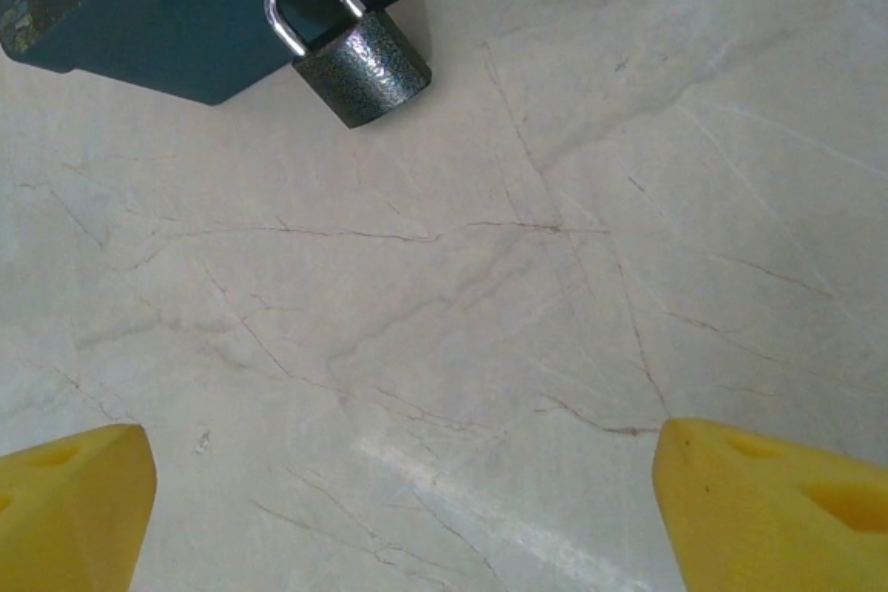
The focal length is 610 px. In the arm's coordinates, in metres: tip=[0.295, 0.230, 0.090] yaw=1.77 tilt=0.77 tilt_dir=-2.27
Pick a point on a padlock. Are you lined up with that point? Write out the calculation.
Padlock: at (356, 63)
Where the gripper would land if lowered vertically: (557, 386)
Error right in the picture ≈ -0.046 m
Error up in the picture ≈ 0.090 m
Picture right, in the arm's axes = (cos(yaw), sin(yaw)) = (cos(1.77), sin(1.77)) = (-0.198, 0.980)
Picture up, in the arm's axes = (-sin(yaw), cos(yaw)) = (-0.980, -0.198)
Move = error right × picture right + error up × picture up = -0.046 × (-0.198, 0.980) + 0.090 × (-0.980, -0.198) = (-0.079, -0.063) m
New position = tip + move = (0.295, 0.230) + (-0.079, -0.063) = (0.216, 0.167) m
Length of the move = √((-0.079)² + (-0.063)²) = 0.101 m
Lined up (within 0.02 m)? 0.101 ≥ 0.02, so no
